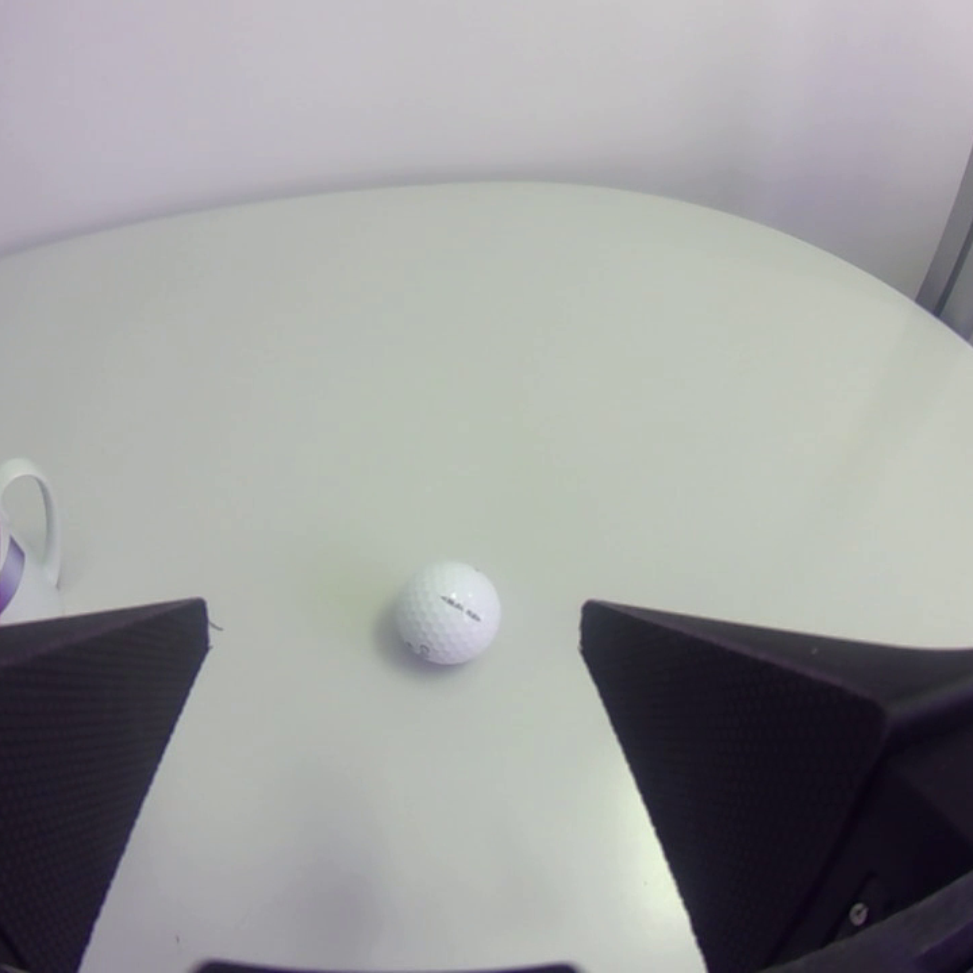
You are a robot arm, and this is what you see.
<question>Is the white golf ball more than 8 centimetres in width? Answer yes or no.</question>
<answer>no</answer>
